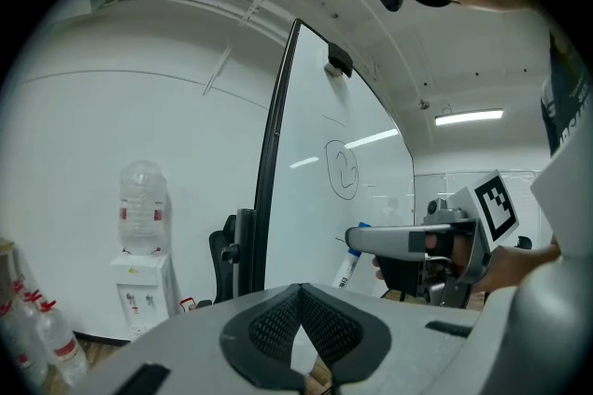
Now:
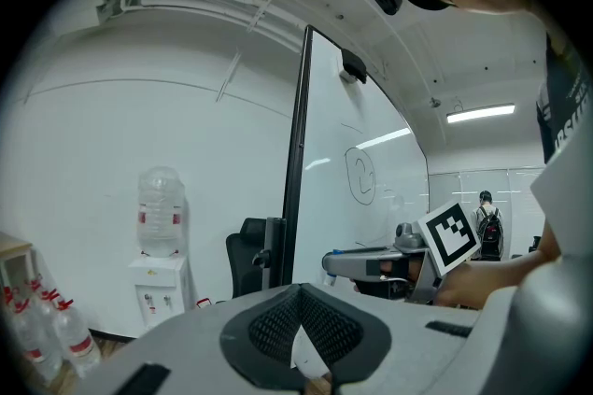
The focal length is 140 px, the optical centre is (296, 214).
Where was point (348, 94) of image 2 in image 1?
[333, 88]
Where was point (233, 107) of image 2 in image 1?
[221, 102]
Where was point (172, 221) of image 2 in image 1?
[153, 218]
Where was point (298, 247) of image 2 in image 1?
[271, 242]
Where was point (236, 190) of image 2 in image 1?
[220, 187]
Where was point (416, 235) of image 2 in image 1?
moved
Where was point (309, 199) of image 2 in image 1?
[284, 191]
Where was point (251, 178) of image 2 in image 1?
[236, 174]
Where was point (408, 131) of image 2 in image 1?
[396, 132]
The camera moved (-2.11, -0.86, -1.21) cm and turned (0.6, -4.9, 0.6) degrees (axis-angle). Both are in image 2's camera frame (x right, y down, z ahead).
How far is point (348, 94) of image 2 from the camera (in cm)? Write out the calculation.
In image 1: (333, 88)
Lens distortion: too large to triangulate
Depth by eye: about 27.9 cm
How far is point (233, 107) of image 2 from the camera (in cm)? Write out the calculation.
In image 1: (221, 102)
Lens distortion: too large to triangulate
Depth by eye: about 95.3 cm
